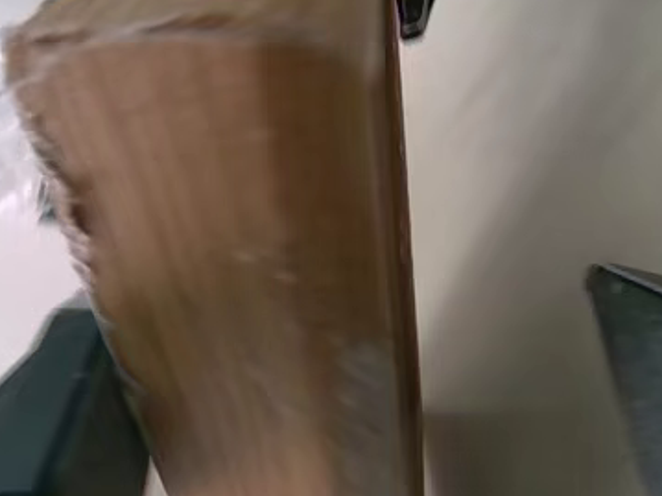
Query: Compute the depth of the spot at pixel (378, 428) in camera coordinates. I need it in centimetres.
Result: about 8.4 centimetres
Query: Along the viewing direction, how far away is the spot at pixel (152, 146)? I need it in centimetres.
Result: about 6.4 centimetres
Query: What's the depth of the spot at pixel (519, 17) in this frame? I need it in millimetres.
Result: about 257 millimetres
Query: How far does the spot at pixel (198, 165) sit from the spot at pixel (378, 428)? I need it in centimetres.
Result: about 3.8 centimetres
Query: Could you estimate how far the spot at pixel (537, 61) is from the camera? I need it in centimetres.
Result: about 23.4 centimetres
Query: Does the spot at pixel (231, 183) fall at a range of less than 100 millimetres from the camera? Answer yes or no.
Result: yes
